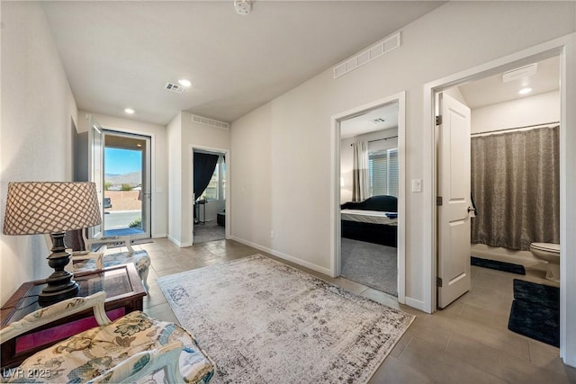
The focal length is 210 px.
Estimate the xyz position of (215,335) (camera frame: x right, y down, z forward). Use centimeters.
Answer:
(-56, 111, 165)

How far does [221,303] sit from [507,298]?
9.59 feet

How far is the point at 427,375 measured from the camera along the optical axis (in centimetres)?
130

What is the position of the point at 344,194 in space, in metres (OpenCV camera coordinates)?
(1.67, 0.08, 6.37)

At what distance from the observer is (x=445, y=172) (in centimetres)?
206

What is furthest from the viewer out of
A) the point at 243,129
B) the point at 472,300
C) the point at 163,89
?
the point at 243,129

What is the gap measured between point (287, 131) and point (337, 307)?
256 centimetres

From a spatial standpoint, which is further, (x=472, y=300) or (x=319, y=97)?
(x=319, y=97)

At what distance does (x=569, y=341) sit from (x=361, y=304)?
130cm

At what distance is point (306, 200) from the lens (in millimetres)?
3150

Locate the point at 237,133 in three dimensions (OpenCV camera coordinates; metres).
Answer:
(-1.12, -1.29, 4.72)

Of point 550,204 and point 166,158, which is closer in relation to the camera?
point 550,204

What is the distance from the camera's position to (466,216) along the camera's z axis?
7.70 ft

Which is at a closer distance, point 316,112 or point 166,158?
point 316,112

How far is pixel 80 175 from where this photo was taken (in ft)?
12.0

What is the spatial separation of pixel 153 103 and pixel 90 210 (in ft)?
11.5

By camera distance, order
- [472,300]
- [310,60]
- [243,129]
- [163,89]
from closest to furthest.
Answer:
[472,300] < [310,60] < [163,89] < [243,129]

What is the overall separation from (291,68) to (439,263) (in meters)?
2.80

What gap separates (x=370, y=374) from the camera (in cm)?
131

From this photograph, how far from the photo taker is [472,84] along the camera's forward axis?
2.86m

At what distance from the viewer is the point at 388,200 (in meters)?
5.33

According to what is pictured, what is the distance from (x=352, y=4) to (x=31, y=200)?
8.43 feet

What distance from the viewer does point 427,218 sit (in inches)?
76.7
